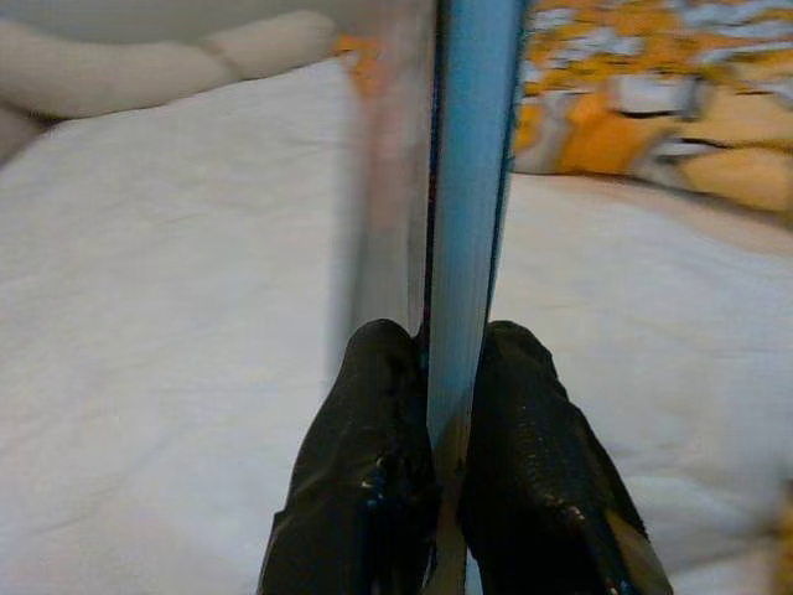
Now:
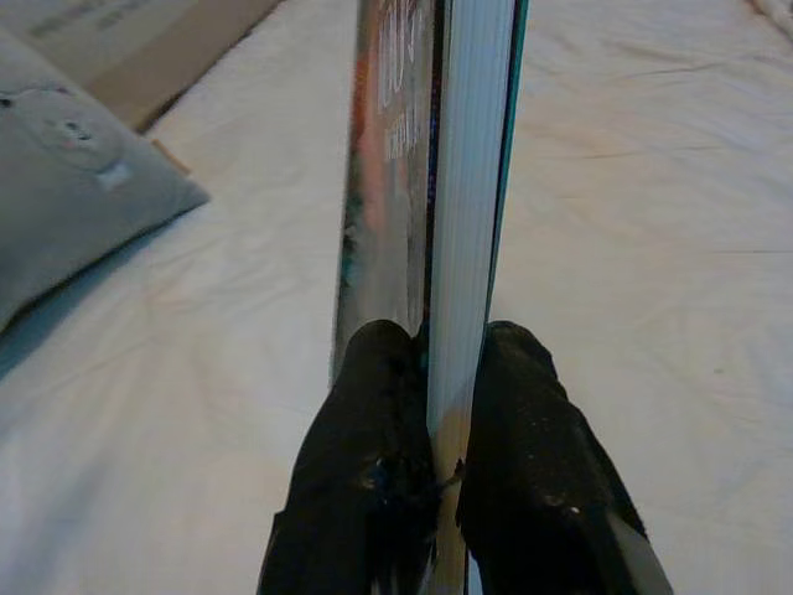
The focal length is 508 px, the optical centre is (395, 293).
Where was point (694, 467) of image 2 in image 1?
[275, 379]
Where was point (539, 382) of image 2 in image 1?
on the gripper
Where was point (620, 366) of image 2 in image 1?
[244, 338]
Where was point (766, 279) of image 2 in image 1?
[341, 268]
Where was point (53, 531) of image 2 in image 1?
out of view
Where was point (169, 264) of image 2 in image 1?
out of view
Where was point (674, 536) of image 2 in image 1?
[254, 417]
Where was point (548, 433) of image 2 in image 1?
on the gripper
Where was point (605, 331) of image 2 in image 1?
[239, 321]
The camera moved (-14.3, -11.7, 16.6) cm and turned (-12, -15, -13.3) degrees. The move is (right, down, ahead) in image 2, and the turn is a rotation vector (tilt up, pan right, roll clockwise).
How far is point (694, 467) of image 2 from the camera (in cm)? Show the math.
Match in image 1: (275, 379)
Lens distortion: small
With the camera's turn undone = (275, 379) rotated by (12, 15, 13.3) degrees = (406, 258)
Shift in x = 406 − 694 = -288 px
Pixels from centre = 406 − 395 = 11 px
Depth = (focal length × move right − pixels from centre × move ahead) / shift = (508 × (-14.3) − 11 × 16.6) / (-288) = (-7264.4 − 182.6) / (-288) = -7447 / (-288) = 25.9 cm
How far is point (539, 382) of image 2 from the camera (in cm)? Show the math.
Match in image 1: it moves with the camera, so can't triangulate
Depth ≈ 7.0 cm
